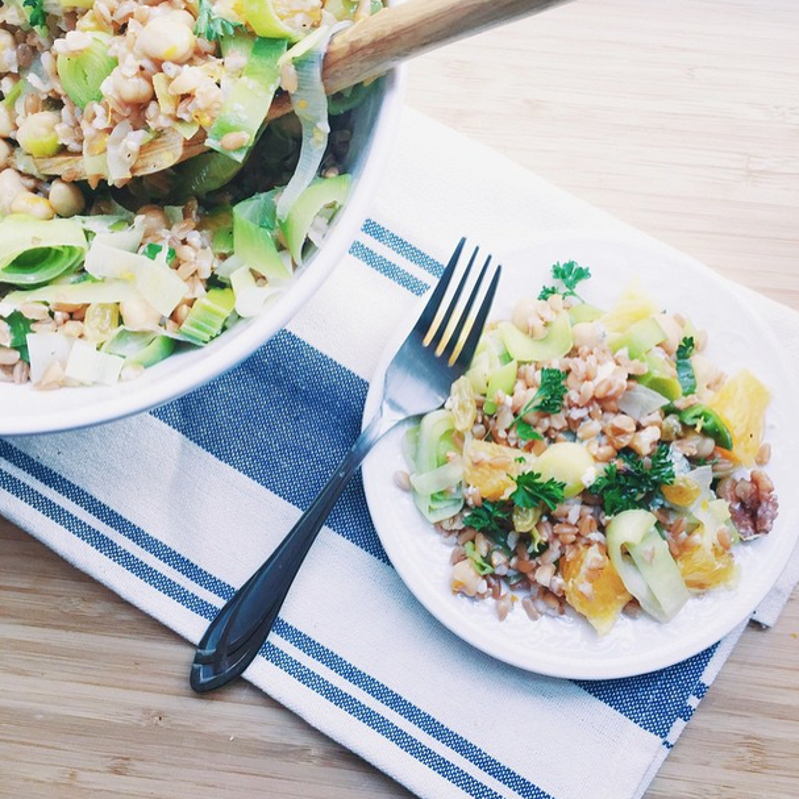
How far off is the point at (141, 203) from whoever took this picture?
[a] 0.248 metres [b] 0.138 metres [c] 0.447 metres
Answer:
c
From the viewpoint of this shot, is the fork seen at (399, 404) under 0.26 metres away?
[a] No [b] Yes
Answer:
a
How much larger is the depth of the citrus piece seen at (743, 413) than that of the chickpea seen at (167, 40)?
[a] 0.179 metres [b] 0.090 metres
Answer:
b
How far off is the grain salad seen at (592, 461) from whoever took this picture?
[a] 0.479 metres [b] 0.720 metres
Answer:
a
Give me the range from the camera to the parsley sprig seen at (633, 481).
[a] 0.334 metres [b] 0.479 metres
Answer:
b
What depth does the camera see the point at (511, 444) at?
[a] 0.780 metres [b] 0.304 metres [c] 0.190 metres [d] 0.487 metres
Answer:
d
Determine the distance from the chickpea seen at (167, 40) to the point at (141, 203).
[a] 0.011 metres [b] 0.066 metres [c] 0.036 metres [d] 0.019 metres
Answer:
b
